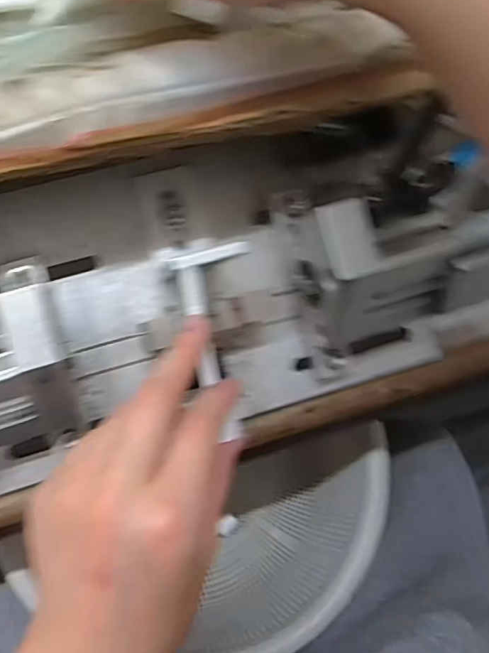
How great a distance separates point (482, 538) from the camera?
0.54 m

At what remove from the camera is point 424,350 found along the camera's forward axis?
358 millimetres

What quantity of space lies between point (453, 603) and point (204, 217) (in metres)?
0.37

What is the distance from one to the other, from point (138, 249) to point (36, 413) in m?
0.11

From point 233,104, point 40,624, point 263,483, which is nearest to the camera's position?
point 40,624

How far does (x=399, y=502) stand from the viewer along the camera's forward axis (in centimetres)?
54.0

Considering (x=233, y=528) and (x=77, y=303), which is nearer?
(x=77, y=303)

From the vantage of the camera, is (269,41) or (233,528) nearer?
(269,41)

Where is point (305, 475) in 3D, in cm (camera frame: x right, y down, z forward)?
(6.0, 15.9, 60.2)

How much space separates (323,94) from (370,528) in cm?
39.1

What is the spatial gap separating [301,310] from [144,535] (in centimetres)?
18.0

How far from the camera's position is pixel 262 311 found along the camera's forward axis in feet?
1.06

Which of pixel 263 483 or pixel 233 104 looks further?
pixel 263 483

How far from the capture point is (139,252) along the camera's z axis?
301 mm

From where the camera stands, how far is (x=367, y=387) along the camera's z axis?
0.35 meters

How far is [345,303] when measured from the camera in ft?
0.93

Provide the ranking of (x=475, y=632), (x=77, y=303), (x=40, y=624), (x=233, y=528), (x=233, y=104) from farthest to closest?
(x=233, y=528) → (x=475, y=632) → (x=77, y=303) → (x=233, y=104) → (x=40, y=624)

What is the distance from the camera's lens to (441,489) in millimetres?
562

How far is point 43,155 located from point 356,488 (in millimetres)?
429

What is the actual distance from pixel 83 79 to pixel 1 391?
138mm

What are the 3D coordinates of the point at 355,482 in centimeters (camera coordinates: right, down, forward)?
(10.0, 14.8, 54.0)

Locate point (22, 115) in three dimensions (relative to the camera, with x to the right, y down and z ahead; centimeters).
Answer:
(-9.0, -8.5, 20.8)

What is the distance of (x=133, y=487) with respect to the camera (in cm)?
18.8
